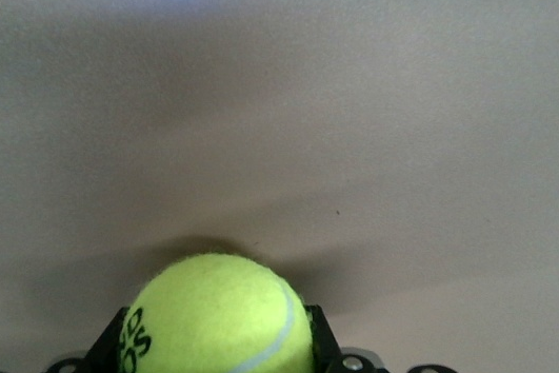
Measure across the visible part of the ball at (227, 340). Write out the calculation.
Physical span ≈ 5.6 cm
Edge pixels: (119, 340), (312, 340)
Apparent span = 312 − 119 = 193 px
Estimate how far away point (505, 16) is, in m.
0.122
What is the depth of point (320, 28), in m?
0.119
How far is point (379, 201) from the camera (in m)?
0.145
